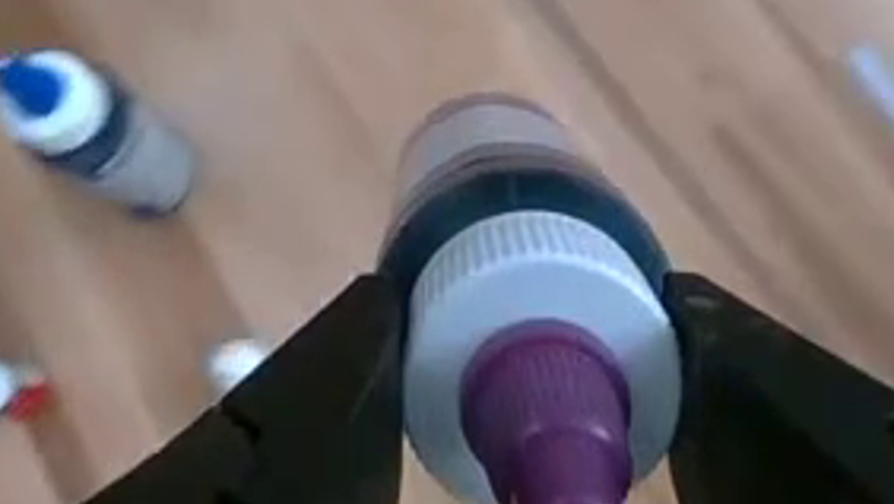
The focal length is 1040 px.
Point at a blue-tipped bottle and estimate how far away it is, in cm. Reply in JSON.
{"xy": [68, 115], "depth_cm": 29.6}
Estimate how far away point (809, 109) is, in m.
0.379
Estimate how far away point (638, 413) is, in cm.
9.7
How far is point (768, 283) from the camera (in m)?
0.363
